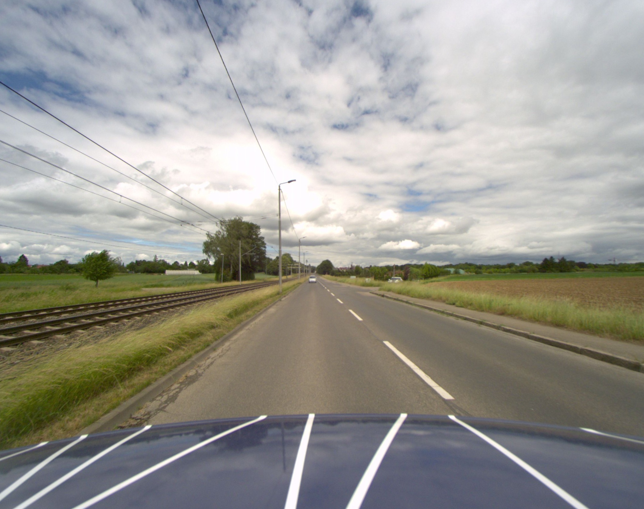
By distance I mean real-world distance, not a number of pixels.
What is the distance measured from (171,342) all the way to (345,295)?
57.8 feet

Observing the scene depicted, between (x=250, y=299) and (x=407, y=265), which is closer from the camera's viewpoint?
(x=250, y=299)

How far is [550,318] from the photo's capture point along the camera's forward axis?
8621mm

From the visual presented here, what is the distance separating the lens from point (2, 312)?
12165 mm

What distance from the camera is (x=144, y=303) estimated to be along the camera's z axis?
16.1 m

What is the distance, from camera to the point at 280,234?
22.1 m

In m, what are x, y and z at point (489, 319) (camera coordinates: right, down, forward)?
(6.06, 2.36, 9.96)

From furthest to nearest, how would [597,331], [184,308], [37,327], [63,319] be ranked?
1. [184,308]
2. [63,319]
3. [37,327]
4. [597,331]

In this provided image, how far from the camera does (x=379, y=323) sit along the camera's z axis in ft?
30.6

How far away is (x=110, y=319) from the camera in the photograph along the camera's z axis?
34.7 ft

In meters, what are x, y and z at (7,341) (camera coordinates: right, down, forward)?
(-8.70, 2.37, 7.01)

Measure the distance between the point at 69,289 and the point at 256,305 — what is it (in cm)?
2618

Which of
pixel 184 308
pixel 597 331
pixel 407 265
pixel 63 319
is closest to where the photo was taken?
pixel 597 331

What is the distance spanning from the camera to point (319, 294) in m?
22.9

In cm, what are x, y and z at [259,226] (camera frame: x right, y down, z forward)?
(-1755, -766, 7616)

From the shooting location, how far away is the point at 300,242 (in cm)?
5353

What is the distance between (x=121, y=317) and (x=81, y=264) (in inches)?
1015

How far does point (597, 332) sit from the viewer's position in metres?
6.98

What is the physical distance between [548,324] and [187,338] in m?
10.0

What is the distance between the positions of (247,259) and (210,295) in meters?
58.1

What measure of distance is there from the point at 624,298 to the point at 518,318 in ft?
85.7

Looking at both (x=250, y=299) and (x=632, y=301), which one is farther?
(x=632, y=301)

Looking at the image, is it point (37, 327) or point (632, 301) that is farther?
point (632, 301)
